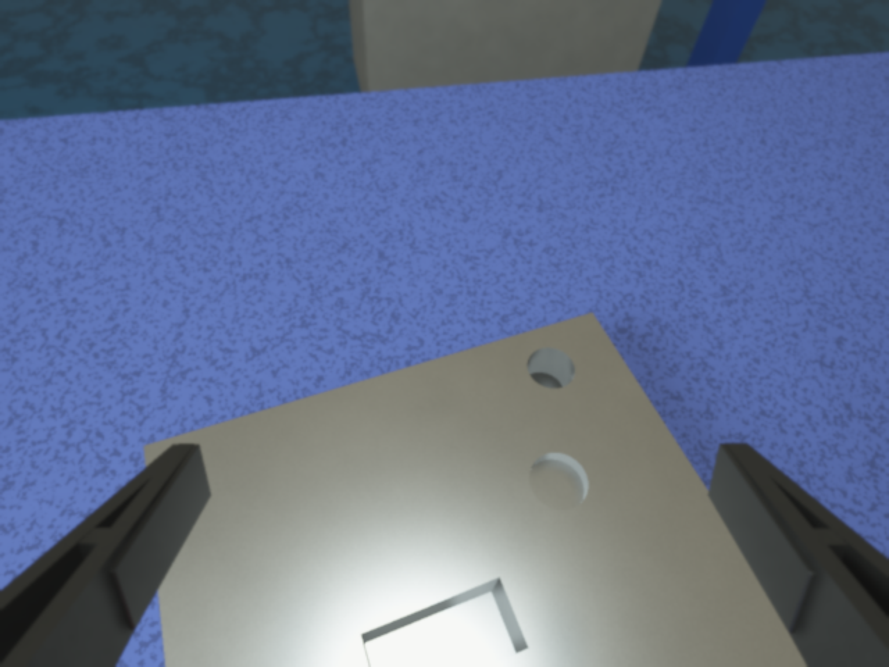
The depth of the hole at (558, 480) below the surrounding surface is 0.2 inches.
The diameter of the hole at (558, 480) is 0.7 inches.
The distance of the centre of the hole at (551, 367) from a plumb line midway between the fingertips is 2.7 inches.
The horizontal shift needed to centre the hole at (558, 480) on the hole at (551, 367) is 1.5 inches.
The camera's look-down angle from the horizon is 55°.
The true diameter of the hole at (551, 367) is 0.6 inches.
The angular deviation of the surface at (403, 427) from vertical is 90°.
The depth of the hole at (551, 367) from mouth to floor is 0.6 inches.
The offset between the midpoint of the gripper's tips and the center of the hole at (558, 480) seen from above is 1.6 inches.
